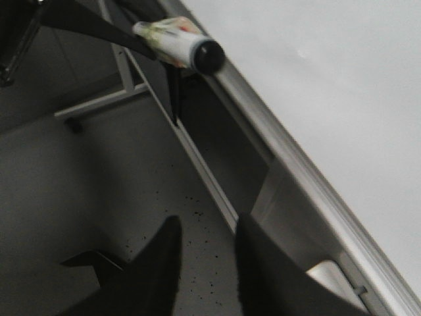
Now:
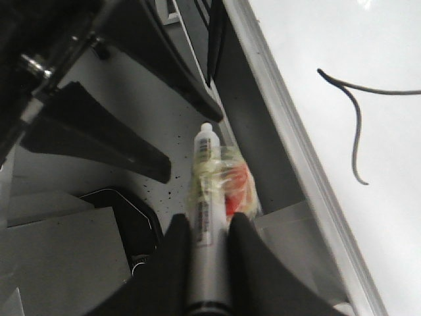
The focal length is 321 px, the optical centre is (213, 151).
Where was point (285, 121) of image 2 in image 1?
[228, 73]
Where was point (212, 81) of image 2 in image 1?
[178, 119]
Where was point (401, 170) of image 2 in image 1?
[319, 75]
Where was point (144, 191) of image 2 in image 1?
[126, 253]
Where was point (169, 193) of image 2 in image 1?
hidden
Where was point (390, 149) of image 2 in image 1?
[307, 62]
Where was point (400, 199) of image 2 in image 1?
[323, 96]
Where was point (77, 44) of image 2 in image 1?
moved
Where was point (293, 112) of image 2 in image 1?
[233, 64]
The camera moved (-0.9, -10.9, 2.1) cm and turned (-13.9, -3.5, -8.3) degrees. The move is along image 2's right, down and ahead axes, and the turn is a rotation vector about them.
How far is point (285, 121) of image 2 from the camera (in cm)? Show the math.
Match in image 1: (228, 73)
Lens distortion: small
Corrected for the turn = (228, 73) rotated by (13.9, 3.5, 8.3) degrees = (268, -12)
Parallax in y = -12 − 121 = -133 px
Pixels from centre = -12 − 151 = -163 px
Depth = (focal length × move down − pixels from centre × move ahead) ÷ parallax = (321 × (-10.9) − (-163) × 2.1) ÷ (-133) = (-3498.9 − (-342.3)) ÷ (-133) = -3156.6 ÷ (-133) = 23.7 cm
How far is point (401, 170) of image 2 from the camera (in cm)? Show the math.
Match in image 1: (319, 75)
Lens distortion: small
Corrected for the turn = (319, 75) rotated by (13.9, 3.5, 8.3) degrees = (369, 3)
Parallax in y = 3 − 170 = -167 px
Pixels from centre = 3 − 151 = -148 px
Depth = (focal length × move down − pixels from centre × move ahead) ÷ parallax = (321 × (-10.9) − (-148) × 2.1) ÷ (-167) = (-3498.9 − (-310.8)) ÷ (-167) = -3188.1 ÷ (-167) = 19.1 cm
